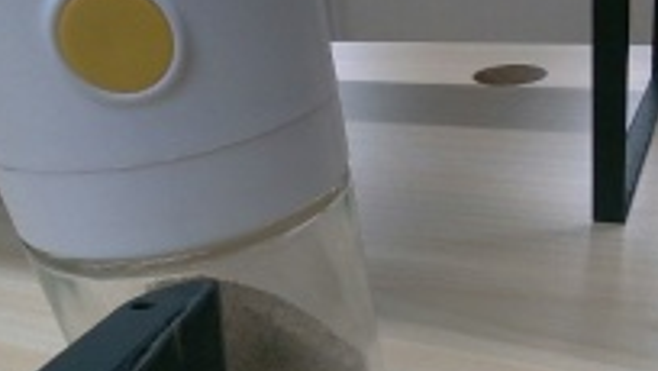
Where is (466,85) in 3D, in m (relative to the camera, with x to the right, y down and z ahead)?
(0.112, -0.080, 0.568)

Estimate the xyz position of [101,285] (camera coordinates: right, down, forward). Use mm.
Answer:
(-44, 20, 149)

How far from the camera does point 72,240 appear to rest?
146 mm

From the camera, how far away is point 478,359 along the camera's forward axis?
0.827 feet

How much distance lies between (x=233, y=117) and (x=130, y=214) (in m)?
0.027

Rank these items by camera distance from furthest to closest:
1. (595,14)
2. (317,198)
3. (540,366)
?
(595,14)
(540,366)
(317,198)

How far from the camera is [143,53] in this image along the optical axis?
0.424ft

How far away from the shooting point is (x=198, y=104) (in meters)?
0.135

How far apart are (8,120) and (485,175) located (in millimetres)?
305

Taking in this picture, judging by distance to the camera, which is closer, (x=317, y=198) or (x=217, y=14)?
(x=217, y=14)

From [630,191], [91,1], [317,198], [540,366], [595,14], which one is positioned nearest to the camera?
[91,1]

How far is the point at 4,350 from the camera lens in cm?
31.0

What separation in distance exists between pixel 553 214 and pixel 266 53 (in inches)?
9.77

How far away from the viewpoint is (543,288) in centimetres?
28.8

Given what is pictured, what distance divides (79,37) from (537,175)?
0.312 meters

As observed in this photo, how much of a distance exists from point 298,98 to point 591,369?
0.518 feet

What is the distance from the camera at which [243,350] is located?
0.155 metres

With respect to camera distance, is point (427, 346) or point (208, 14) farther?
point (427, 346)

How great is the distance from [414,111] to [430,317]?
0.270 m

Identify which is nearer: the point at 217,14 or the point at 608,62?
the point at 217,14

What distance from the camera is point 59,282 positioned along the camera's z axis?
155 mm

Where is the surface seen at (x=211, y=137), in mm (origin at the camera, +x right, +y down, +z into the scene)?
(-21, -8, 137)

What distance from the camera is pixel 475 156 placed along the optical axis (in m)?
0.431
